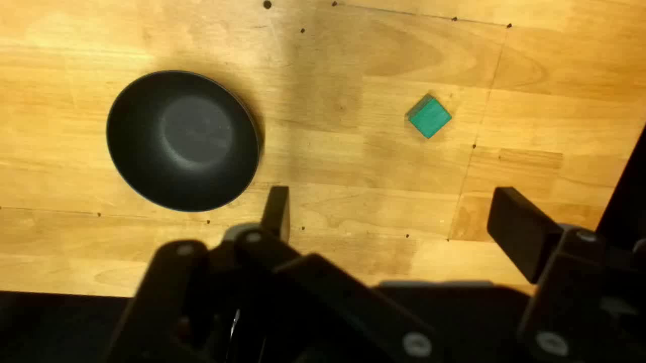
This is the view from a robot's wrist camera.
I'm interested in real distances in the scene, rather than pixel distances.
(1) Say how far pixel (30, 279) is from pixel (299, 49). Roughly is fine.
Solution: 53 cm
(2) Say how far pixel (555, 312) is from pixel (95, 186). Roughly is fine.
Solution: 56 cm
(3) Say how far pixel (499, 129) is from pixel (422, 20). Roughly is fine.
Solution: 17 cm
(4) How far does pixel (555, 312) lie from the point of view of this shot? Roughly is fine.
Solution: 8 cm
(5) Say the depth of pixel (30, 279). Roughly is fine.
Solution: 56 cm
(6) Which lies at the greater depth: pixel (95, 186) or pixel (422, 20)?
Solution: pixel (95, 186)
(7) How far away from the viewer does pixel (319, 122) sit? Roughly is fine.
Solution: 48 cm
